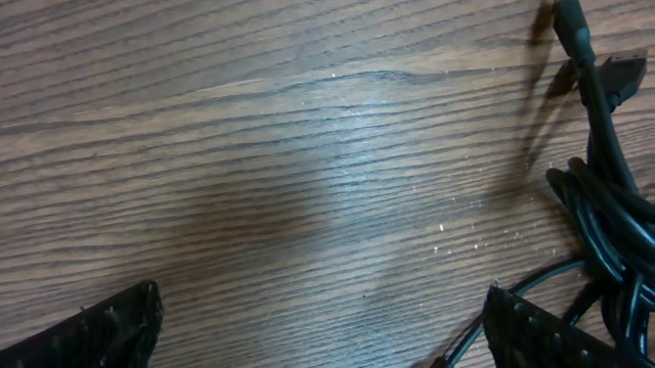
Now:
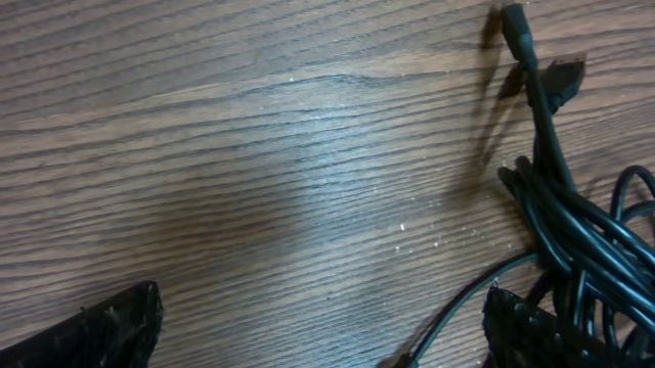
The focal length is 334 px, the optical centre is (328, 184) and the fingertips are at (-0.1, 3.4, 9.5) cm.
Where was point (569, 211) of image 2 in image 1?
[631, 215]
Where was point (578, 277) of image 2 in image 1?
[632, 287]
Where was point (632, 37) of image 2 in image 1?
out of view
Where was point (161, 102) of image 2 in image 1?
[205, 96]
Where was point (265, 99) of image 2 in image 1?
[307, 95]
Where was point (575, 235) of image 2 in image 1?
[637, 241]
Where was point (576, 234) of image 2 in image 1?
[638, 240]
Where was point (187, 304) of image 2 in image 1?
[227, 295]
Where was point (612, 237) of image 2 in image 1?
out of view
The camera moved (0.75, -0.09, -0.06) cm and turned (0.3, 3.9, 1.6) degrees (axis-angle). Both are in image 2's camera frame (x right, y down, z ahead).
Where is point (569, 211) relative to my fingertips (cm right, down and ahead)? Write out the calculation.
In image 1: (631, 215)
Lens distortion: small
Without the rotation = (631, 215) rotated by (-0.3, -3.9, -1.6) degrees = (593, 207)
Disparity in x = 593 - 569 = 24 px
Pixels from centre = 593 - 328 = 265 px
Depth = (focal length * move right - pixels from centre * move ahead) / disparity = (334 * 0.75 - 265 * (-0.06)) / 24 = (250.5 - (-15.9)) / 24 = 266.4 / 24 = 11.1 cm
Right of the camera = (x - centre x) * depth / focal length = (569 - 328) * 11.1 / 334 = 8.0 cm
Down from the camera = (y - centre y) * depth / focal length = (211 - 184) * 11.1 / 334 = 0.9 cm
Offset = (right, down, depth) - fingertips = (8.0, 0.9, 11.1) - (-0.1, 3.4, 9.5) = (8.1, -2.5, 1.6) cm
Between the fingers? no
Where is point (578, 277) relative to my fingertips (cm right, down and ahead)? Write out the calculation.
In image 1: (632, 287)
Lens distortion: small
Without the rotation = (632, 287) rotated by (-0.3, -3.9, -1.6) degrees = (596, 275)
Disparity in x = 596 - 578 = 18 px
Pixels from centre = 596 - 328 = 268 px
Depth = (focal length * move right - pixels from centre * move ahead) / disparity = (334 * 0.75 - 268 * (-0.06)) / 18 = (250.5 - (-16.08)) / 18 = 266.58 / 18 = 14.8 cm
Right of the camera = (x - centre x) * depth / focal length = (578 - 328) * 14.8 / 334 = 11.1 cm
Down from the camera = (y - centre y) * depth / focal length = (277 - 184) * 14.8 / 334 = 4.1 cm
Offset = (right, down, depth) - fingertips = (11.1, 4.1, 14.8) - (-0.1, 3.4, 9.5) = (11.2, 0.7, 5.3) cm
Between the fingers? no
